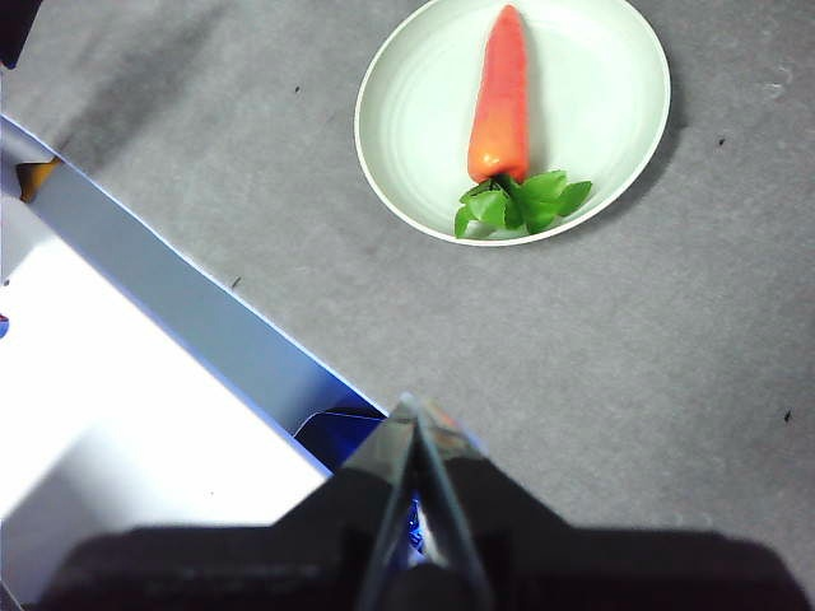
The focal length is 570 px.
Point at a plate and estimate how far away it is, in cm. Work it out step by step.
Pixel: (599, 77)
Endpoints: (354, 122), (665, 122)
Apparent size = 665 - 354 = 311 px
Actual size ~ 20.0 cm
Distance from the camera = focal length * actual size / apparent size = 570 * 20.0 / 311 = 36.7 cm
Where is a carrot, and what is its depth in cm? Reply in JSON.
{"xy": [499, 139], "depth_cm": 34.8}
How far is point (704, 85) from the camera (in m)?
0.366
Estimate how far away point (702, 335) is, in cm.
32.5
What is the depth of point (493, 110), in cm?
36.0
